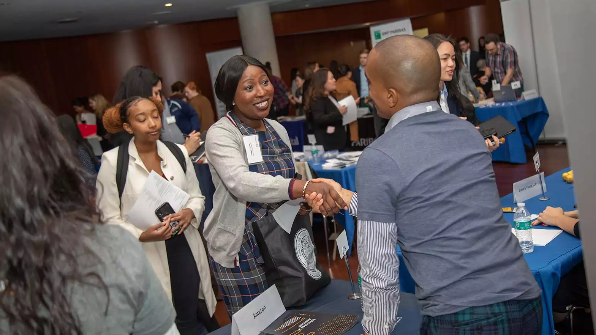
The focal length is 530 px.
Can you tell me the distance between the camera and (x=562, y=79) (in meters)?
1.12

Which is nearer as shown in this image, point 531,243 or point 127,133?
point 531,243

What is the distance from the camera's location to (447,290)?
4.18 feet

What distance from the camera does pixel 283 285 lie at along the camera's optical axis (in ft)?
6.54

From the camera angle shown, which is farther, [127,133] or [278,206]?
[127,133]

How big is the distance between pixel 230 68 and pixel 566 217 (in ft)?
4.97

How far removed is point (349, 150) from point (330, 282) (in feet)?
17.3

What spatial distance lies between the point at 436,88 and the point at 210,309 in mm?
1943

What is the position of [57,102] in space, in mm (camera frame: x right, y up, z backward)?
(-5655, 1537, -12581)

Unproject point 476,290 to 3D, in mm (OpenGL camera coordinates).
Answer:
(420, -291, -1257)

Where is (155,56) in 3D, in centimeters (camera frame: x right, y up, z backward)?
(-362, 281, -1357)

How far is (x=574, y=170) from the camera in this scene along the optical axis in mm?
1146

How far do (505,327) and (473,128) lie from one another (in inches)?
19.6

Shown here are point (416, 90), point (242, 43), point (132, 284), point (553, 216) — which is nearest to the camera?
point (132, 284)

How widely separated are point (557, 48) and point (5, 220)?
3.57 ft

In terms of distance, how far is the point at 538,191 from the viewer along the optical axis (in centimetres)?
278

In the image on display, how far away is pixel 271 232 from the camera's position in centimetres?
199

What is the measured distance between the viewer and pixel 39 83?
12.3 m

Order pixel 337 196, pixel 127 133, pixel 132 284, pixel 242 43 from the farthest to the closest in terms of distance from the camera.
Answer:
pixel 242 43 > pixel 127 133 > pixel 337 196 > pixel 132 284

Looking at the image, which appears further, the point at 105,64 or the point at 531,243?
the point at 105,64

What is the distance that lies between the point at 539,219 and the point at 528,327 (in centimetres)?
116

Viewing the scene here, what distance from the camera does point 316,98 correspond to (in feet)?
21.2

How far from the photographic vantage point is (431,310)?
1.30 meters
